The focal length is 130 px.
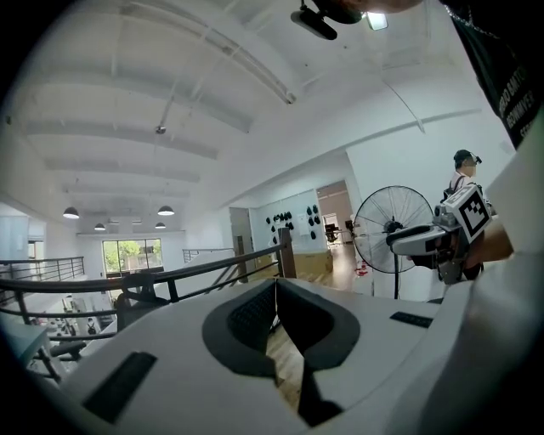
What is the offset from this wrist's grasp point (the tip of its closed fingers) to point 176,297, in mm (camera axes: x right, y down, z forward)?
(-770, 590, 659)

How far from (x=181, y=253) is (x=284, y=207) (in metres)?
5.842

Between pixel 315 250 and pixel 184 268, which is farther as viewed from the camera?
pixel 315 250

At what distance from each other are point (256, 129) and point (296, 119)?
3.199 feet

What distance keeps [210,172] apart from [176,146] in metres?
1.307

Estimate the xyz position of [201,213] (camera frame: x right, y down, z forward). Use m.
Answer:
(-2.661, -0.107, 4.384)

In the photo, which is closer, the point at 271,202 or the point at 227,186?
the point at 227,186

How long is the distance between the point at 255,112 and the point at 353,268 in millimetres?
4195

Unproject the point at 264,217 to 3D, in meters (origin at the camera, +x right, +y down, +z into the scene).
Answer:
(-0.309, 0.019, 4.827)

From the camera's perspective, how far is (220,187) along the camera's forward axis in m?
3.248

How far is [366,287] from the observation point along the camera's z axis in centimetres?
130.0

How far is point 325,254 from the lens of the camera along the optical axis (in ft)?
9.812

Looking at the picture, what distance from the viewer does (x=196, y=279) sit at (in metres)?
2.084

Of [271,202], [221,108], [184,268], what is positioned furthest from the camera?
[271,202]

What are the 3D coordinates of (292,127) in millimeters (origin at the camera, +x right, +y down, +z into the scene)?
(327, -1475, 1844)

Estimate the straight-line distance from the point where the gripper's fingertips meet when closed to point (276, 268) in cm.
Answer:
419.3

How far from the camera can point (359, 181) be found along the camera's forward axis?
132.2cm

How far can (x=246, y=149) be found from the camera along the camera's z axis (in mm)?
2591

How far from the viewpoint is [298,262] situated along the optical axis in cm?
339.0

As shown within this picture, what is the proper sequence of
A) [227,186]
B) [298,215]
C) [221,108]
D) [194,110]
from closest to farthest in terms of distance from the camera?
[194,110] → [221,108] → [227,186] → [298,215]

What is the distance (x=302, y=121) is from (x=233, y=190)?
199.2cm

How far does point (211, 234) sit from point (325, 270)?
3.550 metres

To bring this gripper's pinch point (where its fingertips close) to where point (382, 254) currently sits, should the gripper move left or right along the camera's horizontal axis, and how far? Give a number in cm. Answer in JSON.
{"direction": "right", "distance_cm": 95.5}

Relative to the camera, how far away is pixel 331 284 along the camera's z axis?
2.232 m

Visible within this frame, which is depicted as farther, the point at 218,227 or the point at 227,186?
the point at 218,227

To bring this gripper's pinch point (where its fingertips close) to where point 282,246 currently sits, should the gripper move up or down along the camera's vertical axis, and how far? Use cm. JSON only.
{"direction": "down", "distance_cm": 42.1}

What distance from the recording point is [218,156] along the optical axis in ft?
11.224
